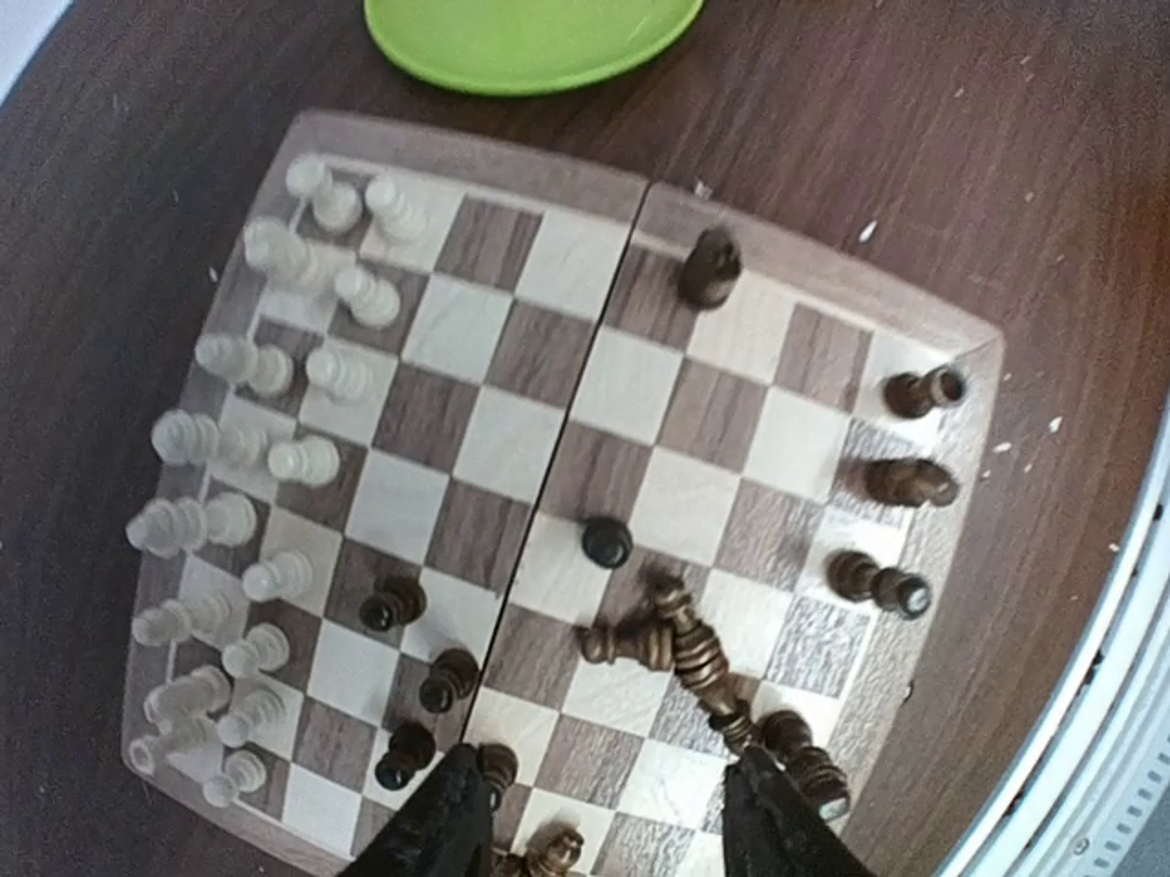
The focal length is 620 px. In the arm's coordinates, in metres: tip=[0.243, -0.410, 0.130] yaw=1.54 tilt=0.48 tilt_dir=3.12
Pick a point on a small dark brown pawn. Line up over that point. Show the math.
Small dark brown pawn: at (713, 265)
Going straight down, the gripper lands at: (610, 647)
Gap right in the picture ≈ 0.027 m
Gap up in the picture ≈ 0.107 m
Picture right, in the arm's axes = (cos(yaw), sin(yaw)) = (cos(1.54), sin(1.54)) = (0.031, 1.000)
Picture up, in the arm's axes = (-sin(yaw), cos(yaw)) = (-1.000, 0.031)
Move = gap right * picture right + gap up * picture up = 0.027 * (0.031, 1.000) + 0.107 * (-1.000, 0.031) = (-0.106, 0.030) m
New position = tip + move = (0.243, -0.410) + (-0.106, 0.030) = (0.137, -0.380) m
Distance to move = sqrt((-0.106)^2 + 0.030^2) = 0.110 m
Already lined up (within 0.02 m)? 0.110 >= 0.02, so no
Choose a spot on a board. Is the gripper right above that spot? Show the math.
Board: at (554, 391)
Going straight down, the gripper lands at: (610, 647)
Gap right in the picture ≈ -0.017 m
Gap up in the picture ≈ 0.079 m
Picture right, in the arm's axes = (cos(yaw), sin(yaw)) = (cos(1.54), sin(1.54)) = (0.031, 1.000)
Picture up, in the arm's axes = (-sin(yaw), cos(yaw)) = (-1.000, 0.031)
Move = gap right * picture right + gap up * picture up = -0.017 * (0.031, 1.000) + 0.079 * (-1.000, 0.031) = (-0.080, -0.015) m
New position = tip + move = (0.243, -0.410) + (-0.080, -0.015) = (0.163, -0.425) m
Distance to move = sqrt((-0.080)^2 + (-0.015)^2) = 0.081 m
Lined up (within 0.02 m)? 0.081 >= 0.02, so no
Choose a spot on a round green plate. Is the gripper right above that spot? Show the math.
Round green plate: at (481, 46)
Going straight down, the gripper lands at: (610, 647)
Gap right in the picture ≈ -0.054 m
Gap up in the picture ≈ 0.230 m
Picture right, in the arm's axes = (cos(yaw), sin(yaw)) = (cos(1.54), sin(1.54)) = (0.031, 1.000)
Picture up, in the arm's axes = (-sin(yaw), cos(yaw)) = (-1.000, 0.031)
Move = gap right * picture right + gap up * picture up = -0.054 * (0.031, 1.000) + 0.230 * (-1.000, 0.031) = (-0.232, -0.047) m
New position = tip + move = (0.243, -0.410) + (-0.232, -0.047) = (0.011, -0.457) m
Distance to move = sqrt((-0.232)^2 + (-0.047)^2) = 0.237 m
Lined up (within 0.02 m)? 0.237 >= 0.02, so no
